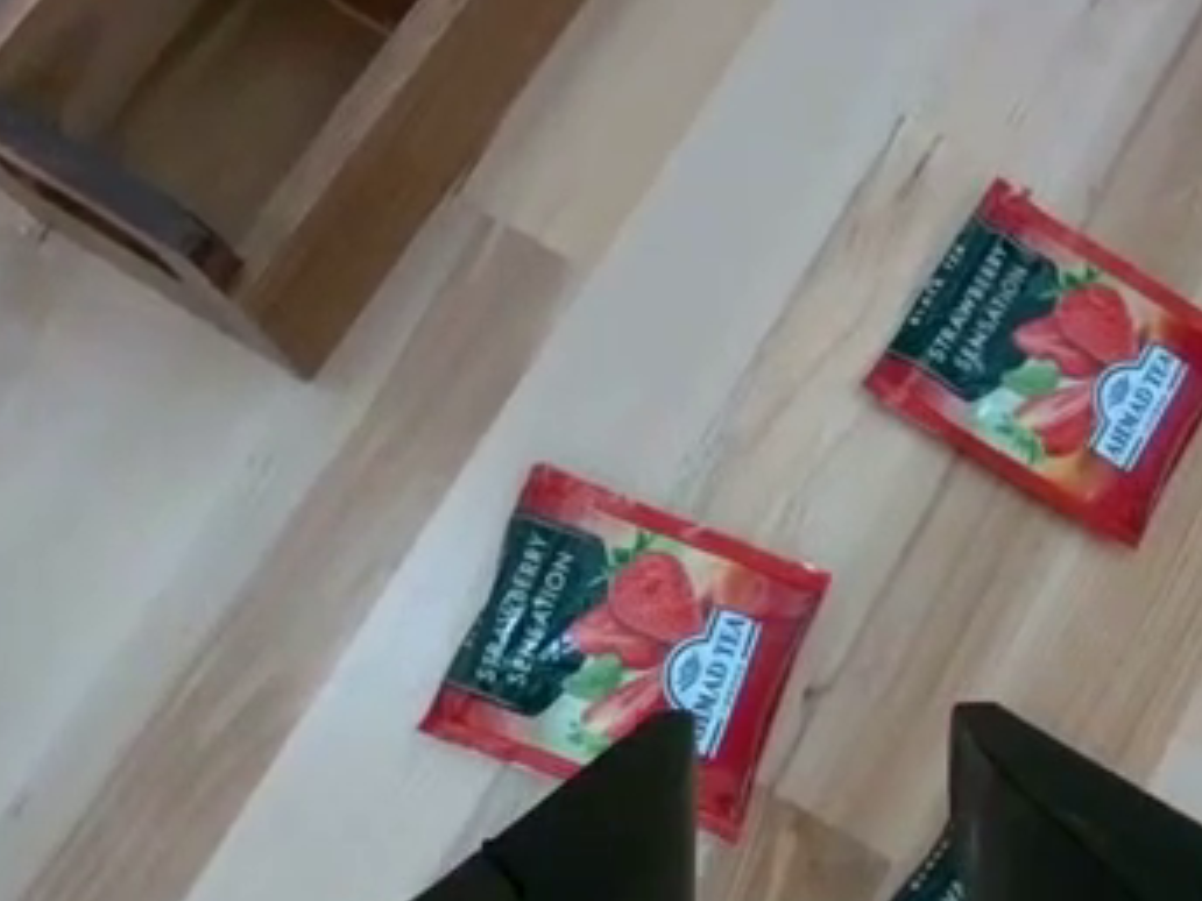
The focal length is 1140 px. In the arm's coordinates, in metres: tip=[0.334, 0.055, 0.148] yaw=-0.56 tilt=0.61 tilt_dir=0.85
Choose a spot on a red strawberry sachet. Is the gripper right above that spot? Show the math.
Red strawberry sachet: at (644, 619)
Spot straight below the gripper: (705, 816)
Gap right in the picture: about -0.015 m
Gap up in the picture: about 0.044 m
Picture right, in the arm's axes = (cos(yaw), sin(yaw)) = (cos(-0.56), sin(-0.56)) = (0.847, -0.531)
Picture up, in the arm's axes = (-sin(yaw), cos(yaw)) = (0.531, 0.847)
Move = gap right * picture right + gap up * picture up = -0.015 * (0.847, -0.531) + 0.044 * (0.531, 0.847) = (0.011, 0.045) m
Goal = tip + move = (0.334, 0.055) + (0.011, 0.045) = (0.345, 0.100) m
Length of the move = sqrt(0.011^2 + 0.045^2) = 0.046 m
Lined up (within 0.02 m)? 0.046 >= 0.02, so no
